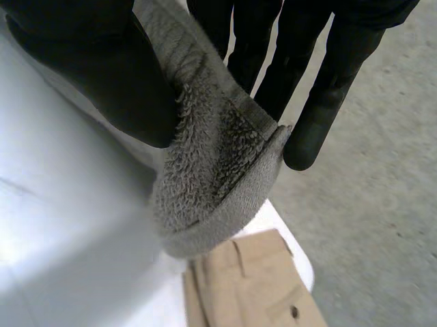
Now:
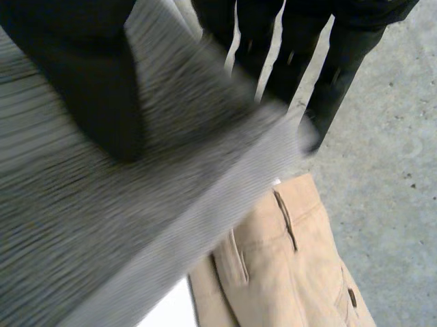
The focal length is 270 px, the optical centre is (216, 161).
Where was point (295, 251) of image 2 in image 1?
[242, 276]
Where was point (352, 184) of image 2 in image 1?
[347, 232]
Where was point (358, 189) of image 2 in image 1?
[352, 236]
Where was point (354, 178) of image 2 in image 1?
[347, 227]
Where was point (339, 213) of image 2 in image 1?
[339, 257]
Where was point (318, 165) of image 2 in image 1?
[317, 216]
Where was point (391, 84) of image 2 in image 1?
[363, 153]
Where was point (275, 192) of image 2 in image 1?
[233, 242]
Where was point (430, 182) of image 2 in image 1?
[413, 232]
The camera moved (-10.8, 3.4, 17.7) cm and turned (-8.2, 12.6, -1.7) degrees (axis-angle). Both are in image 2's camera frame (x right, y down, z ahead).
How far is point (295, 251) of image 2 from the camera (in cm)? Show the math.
Same point in image 1: (242, 276)
Lens distortion: small
Without the rotation = (242, 276) rotated by (8.2, -12.6, 1.7) degrees = (180, 233)
Shift in x = 180 − 295 = -115 px
Pixels from centre = 180 − 216 = -36 px
Depth = (focal length × move right − pixels from centre × move ahead) ÷ shift = (270 × (-10.8) − (-36) × 17.7) ÷ (-115) = (-2916 − (-637.2)) ÷ (-115) = -2278.8 ÷ (-115) = 19.8 cm
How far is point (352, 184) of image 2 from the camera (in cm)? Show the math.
Same point in image 1: (347, 232)
Lens distortion: small
Without the rotation = (347, 232) rotated by (8.2, -12.6, 1.7) degrees = (276, 191)
Shift in x = 276 − 352 = -76 px
Pixels from centre = 276 − 216 = 60 px
Depth = (focal length × move right − pixels from centre × move ahead) ÷ shift = (270 × (-10.8) − 60 × 17.7) ÷ (-76) = (-2916 − 1062) ÷ (-76) = -3978 ÷ (-76) = 52.3 cm
